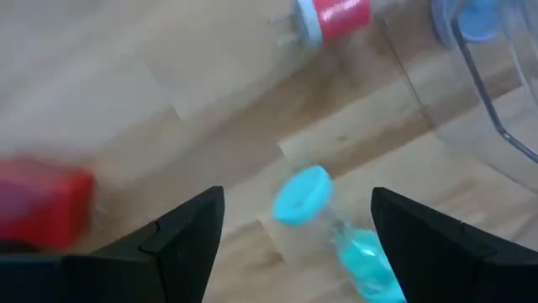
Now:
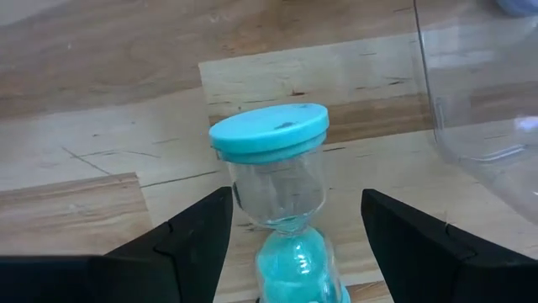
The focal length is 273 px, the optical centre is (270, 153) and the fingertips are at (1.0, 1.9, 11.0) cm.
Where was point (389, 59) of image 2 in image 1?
[393, 97]
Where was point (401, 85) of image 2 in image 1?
[407, 108]
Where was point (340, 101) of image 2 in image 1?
[370, 133]
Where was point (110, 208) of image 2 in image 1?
[248, 245]
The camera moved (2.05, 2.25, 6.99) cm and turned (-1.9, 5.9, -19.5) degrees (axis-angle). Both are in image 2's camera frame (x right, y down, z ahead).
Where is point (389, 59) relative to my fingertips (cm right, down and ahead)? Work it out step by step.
In image 1: (393, 97)
Lens distortion: small
With the camera's turn undone = (393, 97) rotated by (1.9, -5.9, 19.5) degrees = (374, 128)
Shift in y = 128 - 59 = 69 px
Pixels from centre = 128 - 153 = -25 px
Depth = (focal length · move down - pixels from centre · move ahead) / shift = (273 · 2.25 - (-25) · 6.99) / 69 = (614.25 - (-174.75)) / 69 = 789 / 69 = 11.4 cm
Right of the camera = (x - centre x) · depth / focal length = (389 - 270) · 11.4 / 273 = 5.0 cm
Down from the camera = (y - centre y) · depth / focal length = (59 - 153) · 11.4 / 273 = -3.9 cm
Offset = (right, down, depth) - fingertips = (5.0, -3.9, 11.4) - (1.0, 1.9, 11.0) = (4.0, -5.8, 0.4) cm
Between the fingers? no
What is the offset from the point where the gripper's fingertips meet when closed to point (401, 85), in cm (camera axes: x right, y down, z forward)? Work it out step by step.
In image 1: (407, 108)
Lens distortion: small
With the camera's turn undone = (407, 108) rotated by (1.9, -5.9, 19.5) degrees = (382, 143)
Shift in y = 143 - 85 = 58 px
Pixels from centre = 143 - 153 = -10 px
Depth = (focal length · move down - pixels from centre · move ahead) / shift = (273 · 2.25 - (-10) · 6.99) / 58 = (614.25 - (-69.9)) / 58 = 684.15 / 58 = 11.8 cm
Right of the camera = (x - centre x) · depth / focal length = (401 - 270) · 11.8 / 273 = 5.7 cm
Down from the camera = (y - centre y) · depth / focal length = (85 - 153) · 11.8 / 273 = -2.9 cm
Offset = (right, down, depth) - fingertips = (5.7, -2.9, 11.8) - (1.0, 1.9, 11.0) = (4.7, -4.8, 0.8) cm
Between the fingers? no
